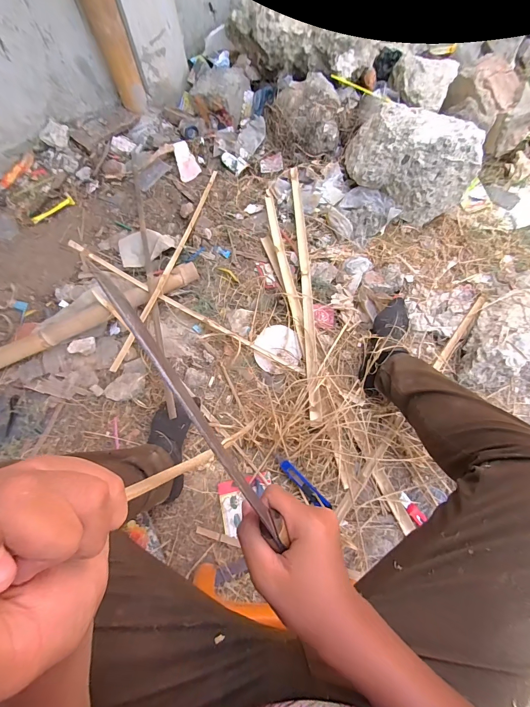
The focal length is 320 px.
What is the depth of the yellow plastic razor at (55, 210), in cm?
101.0
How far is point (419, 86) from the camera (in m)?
0.955
